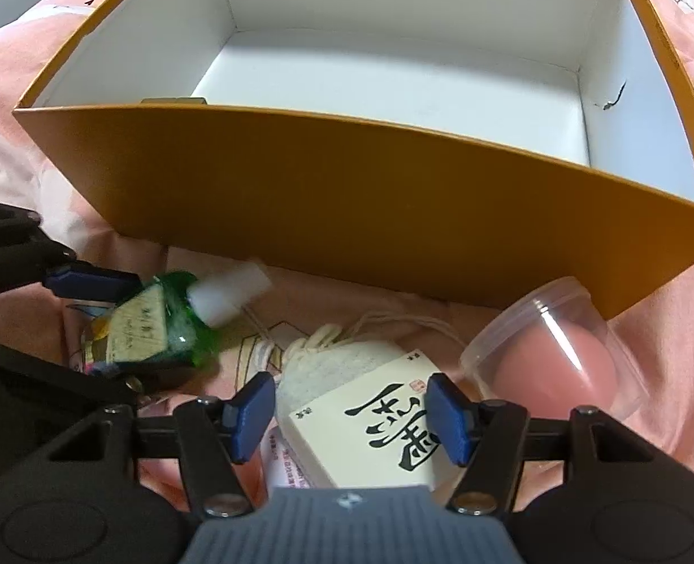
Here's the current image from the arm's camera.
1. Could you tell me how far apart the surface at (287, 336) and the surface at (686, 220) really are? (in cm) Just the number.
18.0
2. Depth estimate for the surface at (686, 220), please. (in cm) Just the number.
10.5
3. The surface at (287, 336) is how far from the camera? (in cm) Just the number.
20.6
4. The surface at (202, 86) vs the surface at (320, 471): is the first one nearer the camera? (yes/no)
No.
